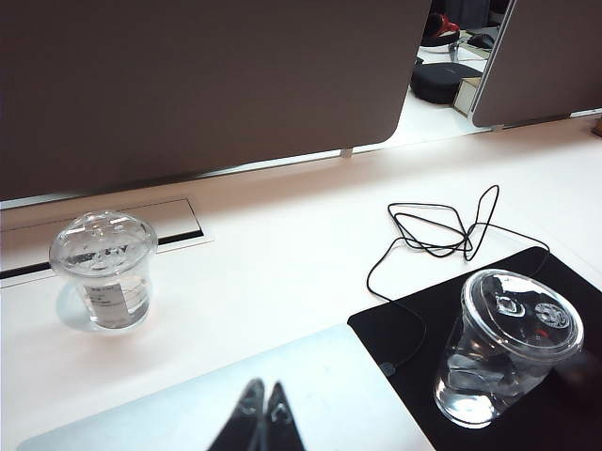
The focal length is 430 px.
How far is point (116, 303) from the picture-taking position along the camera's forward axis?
432 millimetres

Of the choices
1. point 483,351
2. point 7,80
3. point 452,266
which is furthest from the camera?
point 452,266

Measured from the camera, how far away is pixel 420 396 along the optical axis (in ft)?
1.446

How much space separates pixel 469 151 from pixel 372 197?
305 millimetres

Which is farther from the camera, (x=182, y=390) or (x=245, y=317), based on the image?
(x=245, y=317)

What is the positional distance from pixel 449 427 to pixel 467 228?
1.148ft

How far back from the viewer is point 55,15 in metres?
0.473

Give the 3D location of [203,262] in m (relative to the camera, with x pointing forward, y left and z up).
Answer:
(0.565, 0.139, -0.048)

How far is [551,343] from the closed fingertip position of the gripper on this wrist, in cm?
31.2

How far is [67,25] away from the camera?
1.590 ft

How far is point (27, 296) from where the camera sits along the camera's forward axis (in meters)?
0.492

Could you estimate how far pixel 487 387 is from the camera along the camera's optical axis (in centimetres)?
37.5

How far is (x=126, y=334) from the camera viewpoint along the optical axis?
1.536 ft

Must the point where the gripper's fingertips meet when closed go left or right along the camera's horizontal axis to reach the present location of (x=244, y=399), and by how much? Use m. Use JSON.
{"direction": "left", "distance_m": 0.052}

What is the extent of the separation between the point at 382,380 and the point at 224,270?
24.3 centimetres

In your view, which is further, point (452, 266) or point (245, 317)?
point (452, 266)

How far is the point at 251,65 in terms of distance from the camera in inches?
24.09

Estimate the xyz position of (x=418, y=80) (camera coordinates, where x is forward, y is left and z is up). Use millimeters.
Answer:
(1081, -275, 370)

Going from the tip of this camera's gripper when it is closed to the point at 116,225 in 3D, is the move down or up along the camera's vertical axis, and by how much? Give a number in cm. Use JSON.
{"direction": "up", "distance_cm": 3.9}

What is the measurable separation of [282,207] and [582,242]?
1.590ft

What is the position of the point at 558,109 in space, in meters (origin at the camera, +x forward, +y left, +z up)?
(1.026, -0.596, 0.281)

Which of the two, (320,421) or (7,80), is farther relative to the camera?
(7,80)

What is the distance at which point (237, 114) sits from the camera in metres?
0.653

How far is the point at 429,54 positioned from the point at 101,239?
1.262 meters

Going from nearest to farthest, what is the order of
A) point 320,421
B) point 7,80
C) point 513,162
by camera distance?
point 320,421, point 7,80, point 513,162

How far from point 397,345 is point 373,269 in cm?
12.8

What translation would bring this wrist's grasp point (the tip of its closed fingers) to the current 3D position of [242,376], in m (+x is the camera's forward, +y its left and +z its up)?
(0.327, 0.057, -0.110)
